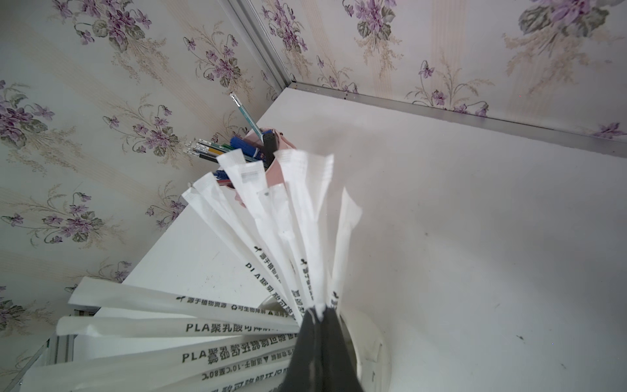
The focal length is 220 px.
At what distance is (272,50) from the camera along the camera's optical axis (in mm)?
552

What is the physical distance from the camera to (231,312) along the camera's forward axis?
0.532 feet

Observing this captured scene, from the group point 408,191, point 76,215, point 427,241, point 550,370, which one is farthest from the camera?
point 76,215

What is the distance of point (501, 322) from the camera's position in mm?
197

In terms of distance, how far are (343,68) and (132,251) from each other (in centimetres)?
64.2

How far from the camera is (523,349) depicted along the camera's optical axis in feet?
0.60

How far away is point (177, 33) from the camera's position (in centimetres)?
45.0

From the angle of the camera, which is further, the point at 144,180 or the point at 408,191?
the point at 144,180

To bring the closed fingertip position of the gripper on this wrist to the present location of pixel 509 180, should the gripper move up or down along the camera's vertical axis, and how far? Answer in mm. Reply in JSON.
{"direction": "up", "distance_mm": 65}

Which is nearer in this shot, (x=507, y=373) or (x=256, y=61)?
(x=507, y=373)

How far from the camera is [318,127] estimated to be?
0.44 m

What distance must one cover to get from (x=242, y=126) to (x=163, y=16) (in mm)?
254

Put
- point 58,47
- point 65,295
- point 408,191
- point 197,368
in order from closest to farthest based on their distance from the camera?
point 197,368 < point 408,191 < point 58,47 < point 65,295

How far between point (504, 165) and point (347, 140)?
0.717 ft

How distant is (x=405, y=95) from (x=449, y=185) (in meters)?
0.19

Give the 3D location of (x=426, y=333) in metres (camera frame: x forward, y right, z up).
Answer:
(0.216, 0.109, -0.128)

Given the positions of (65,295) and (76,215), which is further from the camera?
(65,295)

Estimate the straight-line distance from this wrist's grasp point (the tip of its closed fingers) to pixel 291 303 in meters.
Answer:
0.07

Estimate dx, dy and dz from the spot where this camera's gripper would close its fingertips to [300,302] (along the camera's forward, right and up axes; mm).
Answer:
(54, -11, -18)

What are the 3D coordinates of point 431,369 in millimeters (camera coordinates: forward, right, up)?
(202, 107, -150)

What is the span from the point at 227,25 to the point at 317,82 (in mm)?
234

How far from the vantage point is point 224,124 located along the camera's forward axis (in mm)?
580

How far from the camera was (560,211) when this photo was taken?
0.708 feet

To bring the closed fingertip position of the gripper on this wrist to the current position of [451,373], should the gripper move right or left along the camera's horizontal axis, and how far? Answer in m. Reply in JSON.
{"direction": "right", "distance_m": 0.120}

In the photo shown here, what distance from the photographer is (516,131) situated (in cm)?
27.9

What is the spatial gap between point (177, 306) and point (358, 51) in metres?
0.42

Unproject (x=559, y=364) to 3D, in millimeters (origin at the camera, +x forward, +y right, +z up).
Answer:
(172, 191, -125)
